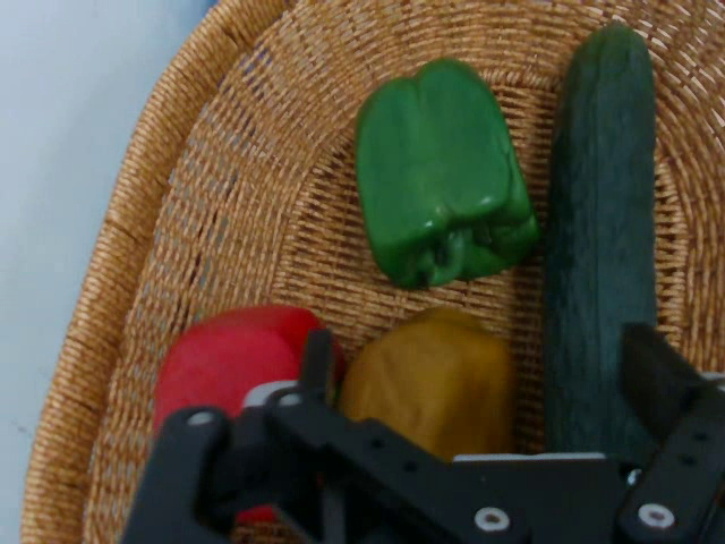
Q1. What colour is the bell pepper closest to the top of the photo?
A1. Green

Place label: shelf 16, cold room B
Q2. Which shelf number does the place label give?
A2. Shelf 16

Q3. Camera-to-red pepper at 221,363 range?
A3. about 23.7 cm

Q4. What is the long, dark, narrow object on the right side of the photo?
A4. It is a cucumber.

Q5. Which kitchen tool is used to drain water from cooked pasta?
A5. A colander

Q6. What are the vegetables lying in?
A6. A wicker basket

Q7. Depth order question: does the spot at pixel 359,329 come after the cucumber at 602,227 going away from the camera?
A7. yep

